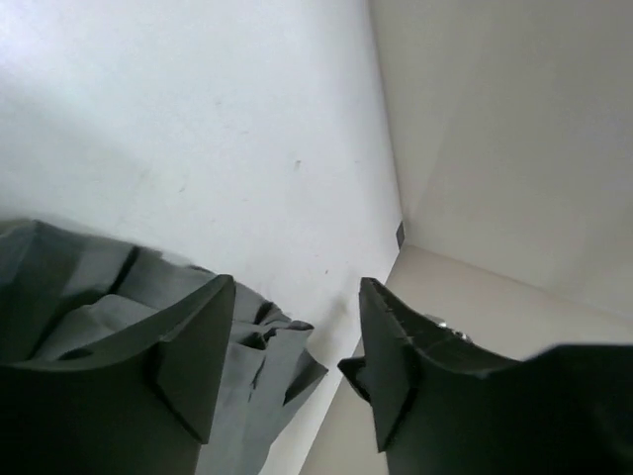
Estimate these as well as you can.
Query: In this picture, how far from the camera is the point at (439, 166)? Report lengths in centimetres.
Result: 59.7 centimetres
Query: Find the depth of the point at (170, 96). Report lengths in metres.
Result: 0.213 metres
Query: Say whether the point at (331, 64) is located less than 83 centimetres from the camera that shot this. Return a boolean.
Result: True
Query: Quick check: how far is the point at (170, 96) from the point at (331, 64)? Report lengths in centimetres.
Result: 18.7 centimetres
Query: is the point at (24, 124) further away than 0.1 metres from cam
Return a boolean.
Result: True
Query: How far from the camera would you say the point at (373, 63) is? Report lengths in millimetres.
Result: 429 millimetres
